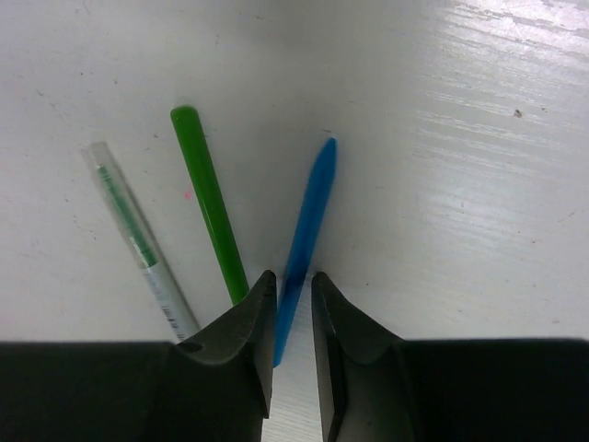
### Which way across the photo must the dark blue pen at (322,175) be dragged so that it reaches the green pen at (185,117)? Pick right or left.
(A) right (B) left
B

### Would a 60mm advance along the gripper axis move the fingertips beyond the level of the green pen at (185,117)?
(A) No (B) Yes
B

